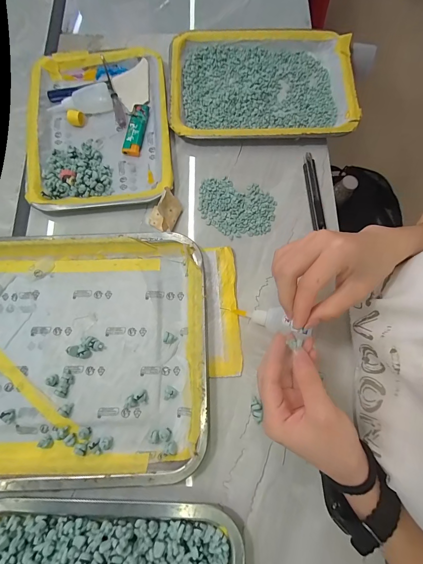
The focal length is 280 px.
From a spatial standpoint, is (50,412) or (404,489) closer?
(404,489)

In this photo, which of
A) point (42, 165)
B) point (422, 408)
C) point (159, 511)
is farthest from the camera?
point (42, 165)

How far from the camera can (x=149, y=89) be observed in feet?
1.41

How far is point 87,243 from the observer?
1.138 ft

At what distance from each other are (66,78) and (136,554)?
0.62 m

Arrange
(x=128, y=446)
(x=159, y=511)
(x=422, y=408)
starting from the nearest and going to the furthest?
(x=422, y=408), (x=159, y=511), (x=128, y=446)

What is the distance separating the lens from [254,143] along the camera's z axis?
0.41 metres

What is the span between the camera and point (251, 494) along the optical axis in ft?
0.96

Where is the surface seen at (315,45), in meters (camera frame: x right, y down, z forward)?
(0.168, -0.380, 0.457)

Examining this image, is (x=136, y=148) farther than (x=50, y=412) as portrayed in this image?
Yes

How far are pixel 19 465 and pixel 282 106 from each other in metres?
0.56

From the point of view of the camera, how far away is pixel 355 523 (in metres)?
0.23

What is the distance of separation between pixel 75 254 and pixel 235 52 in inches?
15.88

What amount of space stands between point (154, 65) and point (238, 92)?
0.14m

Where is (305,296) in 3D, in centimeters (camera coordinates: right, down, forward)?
(7.6, 1.2, 23.0)

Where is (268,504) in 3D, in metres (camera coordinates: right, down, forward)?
(0.058, 0.226, 0.290)

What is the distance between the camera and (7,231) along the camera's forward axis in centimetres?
38.1

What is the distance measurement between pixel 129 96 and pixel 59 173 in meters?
0.17

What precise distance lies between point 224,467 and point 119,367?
0.15 m

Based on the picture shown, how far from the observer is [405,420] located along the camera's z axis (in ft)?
0.71

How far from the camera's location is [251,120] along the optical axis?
41.2cm

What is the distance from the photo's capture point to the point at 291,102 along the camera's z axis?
16.82 inches
